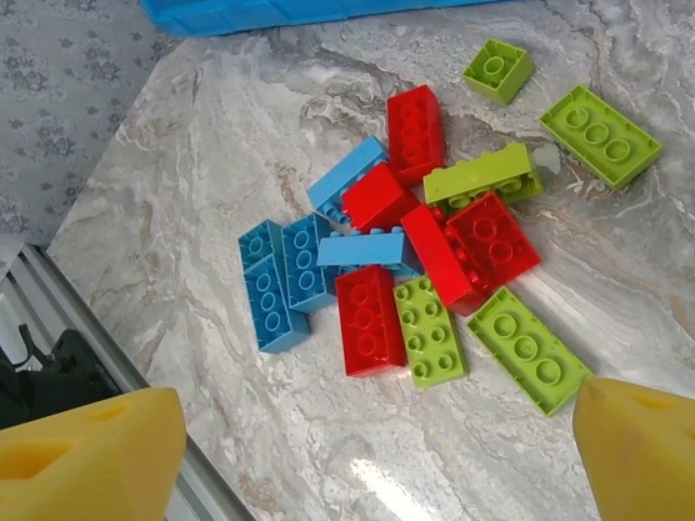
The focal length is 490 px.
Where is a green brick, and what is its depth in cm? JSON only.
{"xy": [611, 145], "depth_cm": 26.9}
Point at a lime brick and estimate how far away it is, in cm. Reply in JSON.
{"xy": [436, 359], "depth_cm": 27.6}
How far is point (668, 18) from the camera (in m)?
0.288
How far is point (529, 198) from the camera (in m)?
0.294
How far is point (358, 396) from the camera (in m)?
0.309
